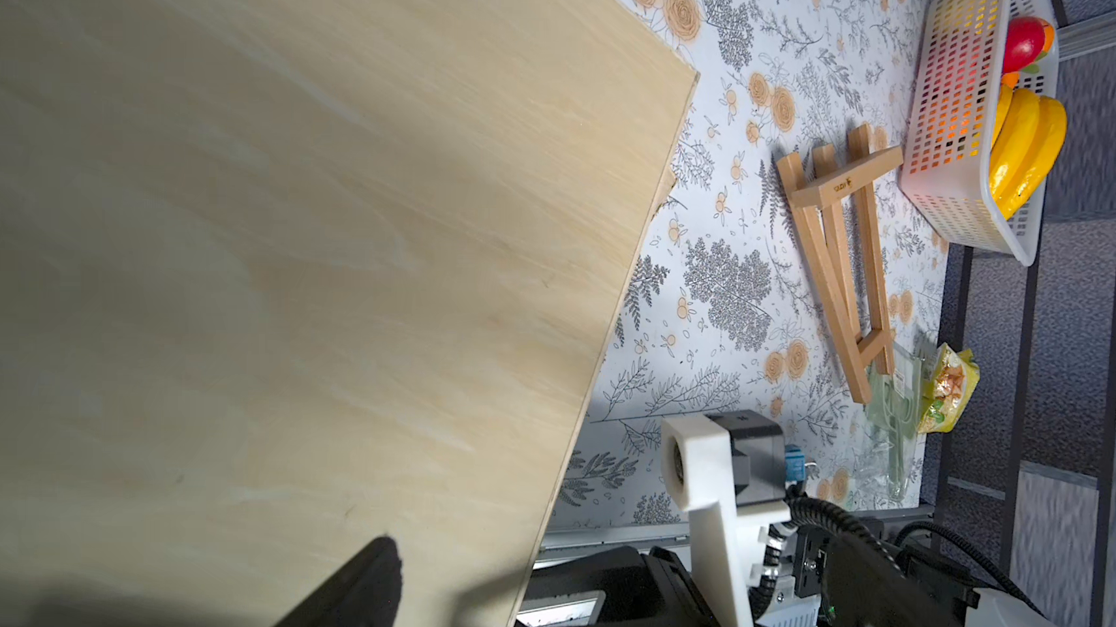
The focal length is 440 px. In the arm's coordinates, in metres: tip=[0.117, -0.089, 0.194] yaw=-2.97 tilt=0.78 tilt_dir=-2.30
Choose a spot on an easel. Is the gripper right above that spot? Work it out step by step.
Easel: at (814, 199)
Where the gripper would land: (464, 442)
Offset right in the picture ≈ 0.335 m
Offset up in the picture ≈ 0.132 m
Picture right, in the arm's axes = (cos(yaw), sin(yaw)) = (cos(-2.97), sin(-2.97)) = (-0.985, -0.171)
Picture up, in the arm's axes = (-sin(yaw), cos(yaw)) = (0.171, -0.985)
Move = offset right × picture right + offset up × picture up = 0.335 × (-0.985, -0.171) + 0.132 × (0.171, -0.985) = (-0.307, -0.187) m
Target = tip + move = (0.117, -0.089) + (-0.307, -0.187) = (-0.190, -0.276) m
Distance to move = √((-0.307)² + (-0.187)²) = 0.359 m
Lined up (within 0.02 m)? 0.359 ≥ 0.02, so no
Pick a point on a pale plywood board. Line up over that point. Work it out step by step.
Pale plywood board: at (326, 137)
Where the gripper would land: (464, 442)
Offset right in the picture ≈ -0.042 m
Offset up in the picture ≈ 0.103 m
Picture right, in the arm's axes = (cos(yaw), sin(yaw)) = (cos(-2.97), sin(-2.97)) = (-0.985, -0.171)
Picture up, in the arm's axes = (-sin(yaw), cos(yaw)) = (0.171, -0.985)
Move = offset right × picture right + offset up × picture up = -0.042 × (-0.985, -0.171) + 0.103 × (0.171, -0.985) = (0.059, -0.094) m
Target = tip + move = (0.117, -0.089) + (0.059, -0.094) = (0.176, -0.183) m
Distance to move = √(0.059² + (-0.094)²) = 0.111 m
Lined up before the move (within 0.02 m)? 0.111 ≥ 0.02, so no
